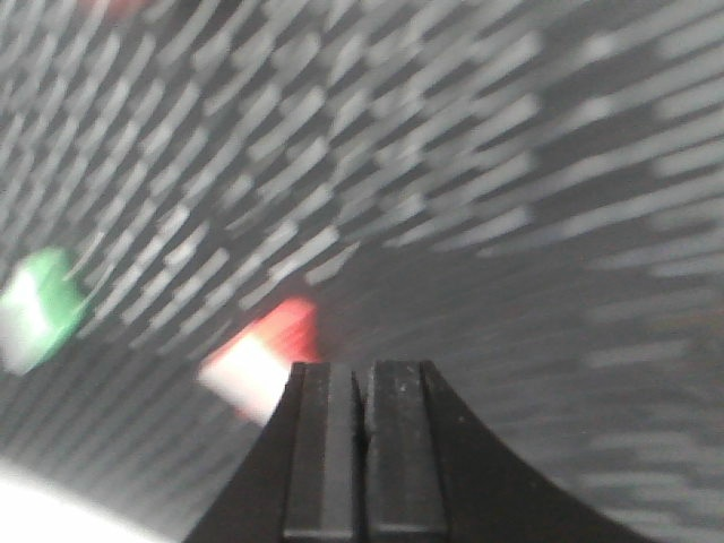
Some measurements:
Could you check which is nearer to the camera, the spot at pixel (332, 424) or the green toggle near (39, 307)?
(a) the green toggle near (39, 307) (b) the spot at pixel (332, 424)
(b)

I'd like to know the distance between the red switch near (261, 358) and the spot at pixel (315, 348). Answer in centimetres.
2.1 cm

Please verify whether the lens is less than 10 cm from the red switch near (261, 358).
(a) No (b) Yes
(a)

The spot at pixel (703, 375) — depth?
(a) 16.6 cm (b) 9.8 cm (c) 28.3 cm (d) 5.8 cm
(a)

checking depth order, the spot at pixel (23, 226) or the spot at pixel (510, 489) nearer the camera?
(a) the spot at pixel (510, 489) (b) the spot at pixel (23, 226)
(a)

Next, the distance between the green toggle near (39, 307) and the spot at pixel (703, 375).
(a) 205.5 cm (b) 26.5 cm (c) 103.9 cm (d) 52.5 cm
(b)

